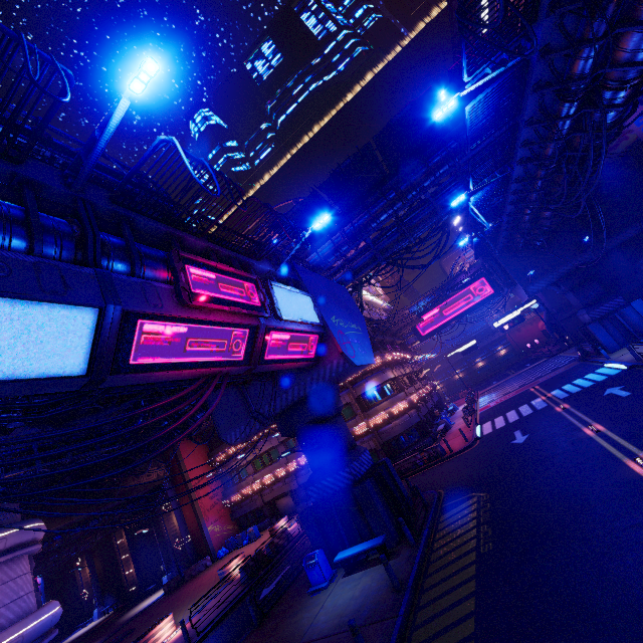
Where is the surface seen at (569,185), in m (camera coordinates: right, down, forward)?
(13.72, -7.54, 17.81)

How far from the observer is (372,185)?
77.3ft

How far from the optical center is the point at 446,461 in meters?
22.6

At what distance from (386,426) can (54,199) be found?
28591 mm

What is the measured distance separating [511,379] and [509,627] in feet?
144

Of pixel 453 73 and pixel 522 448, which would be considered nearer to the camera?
pixel 522 448

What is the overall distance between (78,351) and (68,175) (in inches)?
161

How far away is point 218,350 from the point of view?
943 centimetres

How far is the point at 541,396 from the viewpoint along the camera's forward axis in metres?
26.1

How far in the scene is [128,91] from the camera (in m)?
6.55

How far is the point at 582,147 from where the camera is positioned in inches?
569

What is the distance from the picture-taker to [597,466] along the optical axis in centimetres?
1149

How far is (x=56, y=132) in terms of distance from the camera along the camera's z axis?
15.3 meters

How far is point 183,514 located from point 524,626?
36229 mm

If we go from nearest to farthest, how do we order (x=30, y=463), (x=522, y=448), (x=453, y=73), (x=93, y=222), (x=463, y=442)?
(x=93, y=222) < (x=30, y=463) < (x=522, y=448) < (x=453, y=73) < (x=463, y=442)

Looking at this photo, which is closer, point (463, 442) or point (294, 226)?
point (294, 226)

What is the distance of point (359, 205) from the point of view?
2433cm

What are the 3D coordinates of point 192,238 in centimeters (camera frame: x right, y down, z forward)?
(-406, -260, 1010)

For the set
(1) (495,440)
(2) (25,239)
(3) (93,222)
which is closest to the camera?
(2) (25,239)

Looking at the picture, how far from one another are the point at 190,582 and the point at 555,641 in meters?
33.0

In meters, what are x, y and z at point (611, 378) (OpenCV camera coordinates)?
(18.58, 3.64, 20.61)

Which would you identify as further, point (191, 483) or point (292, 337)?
point (191, 483)

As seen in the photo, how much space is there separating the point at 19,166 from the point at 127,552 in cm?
4518
